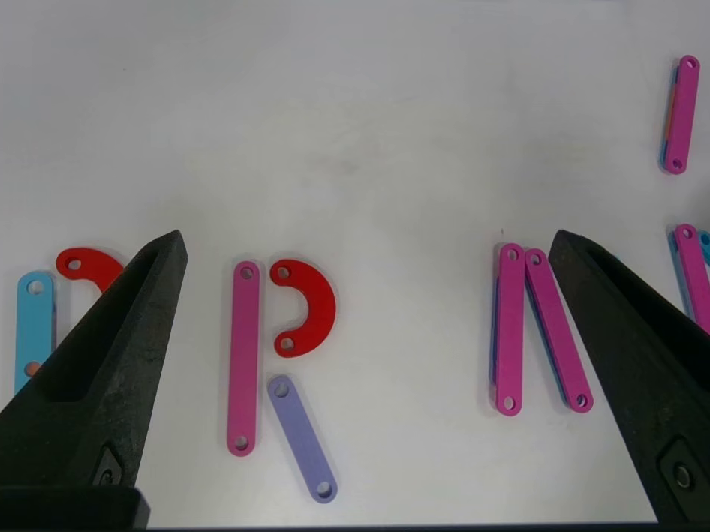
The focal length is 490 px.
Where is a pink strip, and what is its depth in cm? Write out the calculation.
Pixel: (247, 276)
Edge pixels: (240, 456), (248, 261)
Span in the image = sqrt((248 - 240)**2 + (456 - 261)**2) = 195 px
Physical span ~ 12.9 cm
Depth = focal length * physical span / span in the image = 490 * 12.9 / 195 = 32.4 cm
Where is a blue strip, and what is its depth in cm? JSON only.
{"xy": [34, 287], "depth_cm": 30.5}
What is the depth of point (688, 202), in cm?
43.8
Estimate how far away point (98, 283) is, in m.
0.314
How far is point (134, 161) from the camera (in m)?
0.346
